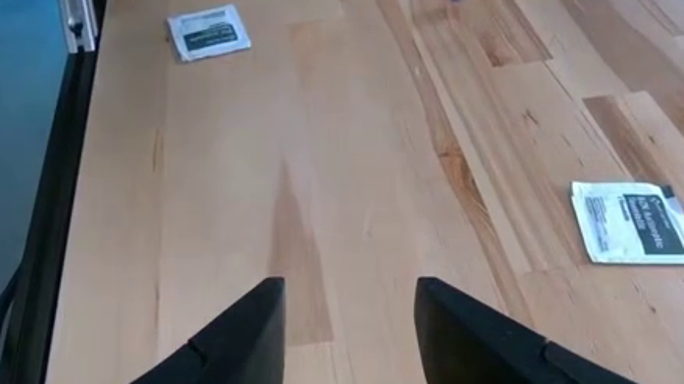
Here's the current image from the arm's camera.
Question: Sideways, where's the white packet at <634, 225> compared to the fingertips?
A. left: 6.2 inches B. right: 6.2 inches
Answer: B.

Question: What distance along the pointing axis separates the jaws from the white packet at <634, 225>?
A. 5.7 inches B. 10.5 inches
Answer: A.

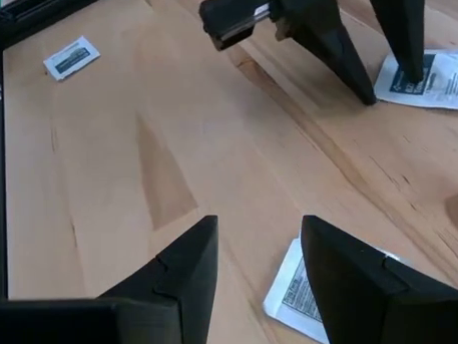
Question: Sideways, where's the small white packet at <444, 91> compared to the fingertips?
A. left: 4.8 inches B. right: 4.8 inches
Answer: B.

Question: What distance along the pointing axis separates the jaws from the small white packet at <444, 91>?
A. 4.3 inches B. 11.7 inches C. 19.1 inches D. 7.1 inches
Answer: A.

